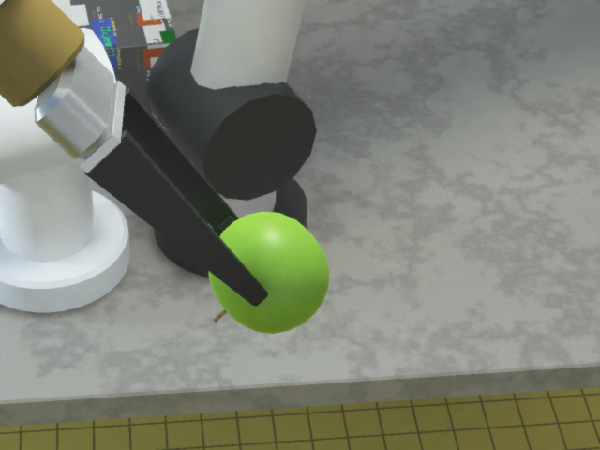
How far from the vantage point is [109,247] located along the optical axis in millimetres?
1273

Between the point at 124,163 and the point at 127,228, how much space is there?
1.827ft

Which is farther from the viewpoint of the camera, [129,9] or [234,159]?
[129,9]

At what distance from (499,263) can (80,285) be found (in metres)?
0.36

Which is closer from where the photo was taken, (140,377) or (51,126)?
(51,126)

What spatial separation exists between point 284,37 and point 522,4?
21.08 inches

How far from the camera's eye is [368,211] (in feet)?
4.50

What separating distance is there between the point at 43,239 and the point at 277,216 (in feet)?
1.56

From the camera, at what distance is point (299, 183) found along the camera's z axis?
1401mm

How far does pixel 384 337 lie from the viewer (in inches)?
49.20

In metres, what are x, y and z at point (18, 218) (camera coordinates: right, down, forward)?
(-0.230, -0.005, 1.229)

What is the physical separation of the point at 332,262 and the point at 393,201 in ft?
0.34

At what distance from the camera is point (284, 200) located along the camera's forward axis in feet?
4.35

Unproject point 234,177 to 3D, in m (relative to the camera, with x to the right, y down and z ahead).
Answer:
(-0.053, -0.039, 1.229)

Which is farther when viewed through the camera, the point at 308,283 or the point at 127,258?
the point at 127,258

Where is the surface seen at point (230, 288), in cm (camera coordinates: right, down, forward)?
(-3.7, 3.3, 79.4)

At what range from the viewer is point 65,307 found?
125.5 centimetres

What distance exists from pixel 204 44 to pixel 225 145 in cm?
8.2

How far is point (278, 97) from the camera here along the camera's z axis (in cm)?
119.9

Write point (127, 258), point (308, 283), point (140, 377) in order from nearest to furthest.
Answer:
1. point (308, 283)
2. point (140, 377)
3. point (127, 258)

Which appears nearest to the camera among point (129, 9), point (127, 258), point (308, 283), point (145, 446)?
point (308, 283)

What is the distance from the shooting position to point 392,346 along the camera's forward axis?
1.24 meters

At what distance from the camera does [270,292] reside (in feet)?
2.58
